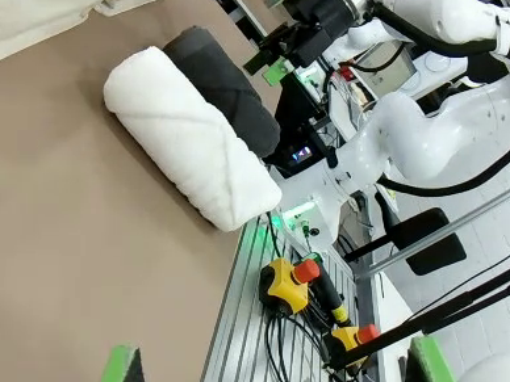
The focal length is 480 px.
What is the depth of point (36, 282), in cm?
29.4
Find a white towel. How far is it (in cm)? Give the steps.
Location: (185, 135)
Edge pixels: (122, 62), (255, 216)
Size in the image = √((255 − 122)² + (216 − 62)²) = 203 px
Real size ≈ 20.9 cm
Distance = focal length × real size / size in the image = 480 × 20.9 / 203 = 49.4 cm
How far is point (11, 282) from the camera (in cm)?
27.7
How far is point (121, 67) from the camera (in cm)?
44.0
